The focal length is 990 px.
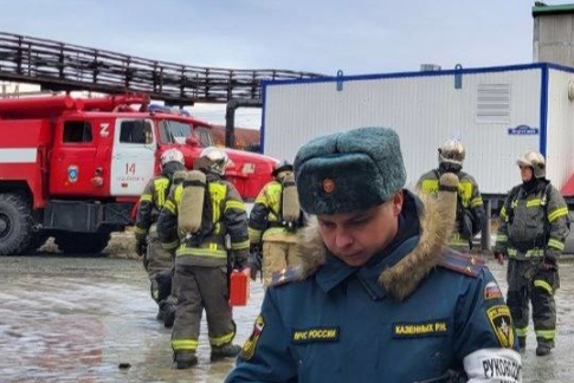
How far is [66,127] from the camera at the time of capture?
18753 mm

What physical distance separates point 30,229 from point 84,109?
2.49m

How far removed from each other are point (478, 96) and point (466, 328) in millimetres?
18571

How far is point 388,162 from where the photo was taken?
96.0 inches

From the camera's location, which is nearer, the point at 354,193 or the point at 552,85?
the point at 354,193

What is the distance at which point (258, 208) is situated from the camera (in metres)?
9.94

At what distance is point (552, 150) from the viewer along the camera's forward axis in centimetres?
1966

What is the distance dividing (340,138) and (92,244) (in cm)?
1839

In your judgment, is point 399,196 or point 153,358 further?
point 153,358

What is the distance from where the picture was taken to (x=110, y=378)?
7.65 meters

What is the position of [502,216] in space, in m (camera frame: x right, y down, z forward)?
(2.00, 0.24, 9.08)

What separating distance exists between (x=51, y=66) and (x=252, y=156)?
14.3 m

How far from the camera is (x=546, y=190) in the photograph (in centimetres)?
886

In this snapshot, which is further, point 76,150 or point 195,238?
point 76,150

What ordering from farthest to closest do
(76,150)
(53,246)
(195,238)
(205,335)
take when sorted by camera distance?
(53,246)
(76,150)
(205,335)
(195,238)

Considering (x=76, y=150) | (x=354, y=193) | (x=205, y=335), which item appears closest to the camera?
(x=354, y=193)

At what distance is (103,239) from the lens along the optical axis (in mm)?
20377

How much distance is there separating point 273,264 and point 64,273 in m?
7.04

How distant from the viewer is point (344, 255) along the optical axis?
243 centimetres

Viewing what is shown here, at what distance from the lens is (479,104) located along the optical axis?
20453 millimetres

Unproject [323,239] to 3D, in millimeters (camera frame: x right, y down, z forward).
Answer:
(93, 122, 2505)

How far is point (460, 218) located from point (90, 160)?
1092 cm

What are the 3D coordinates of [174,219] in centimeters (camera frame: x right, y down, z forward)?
(-98, 24, 866)
